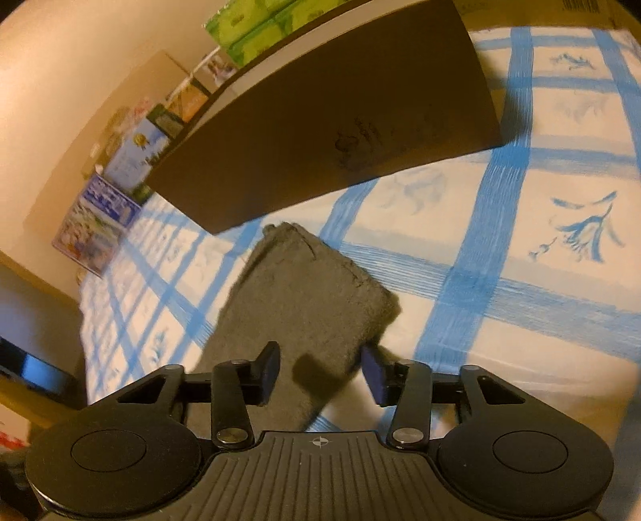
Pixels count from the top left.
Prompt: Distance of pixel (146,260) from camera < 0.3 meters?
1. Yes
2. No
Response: 2.

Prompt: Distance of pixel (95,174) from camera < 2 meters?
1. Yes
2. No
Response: 1.

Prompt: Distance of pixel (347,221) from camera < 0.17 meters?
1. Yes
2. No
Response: 2.

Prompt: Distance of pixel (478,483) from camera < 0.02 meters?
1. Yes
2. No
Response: 2.

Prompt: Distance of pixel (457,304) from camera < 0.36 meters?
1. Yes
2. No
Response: 1.

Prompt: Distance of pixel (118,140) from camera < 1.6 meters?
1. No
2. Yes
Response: 2.

